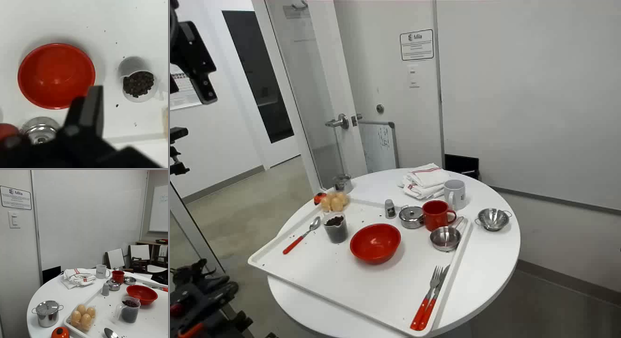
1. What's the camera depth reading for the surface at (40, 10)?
approx. 69.6 centimeters
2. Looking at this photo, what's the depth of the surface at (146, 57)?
approx. 77.4 centimeters
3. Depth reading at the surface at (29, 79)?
approx. 75.3 centimeters
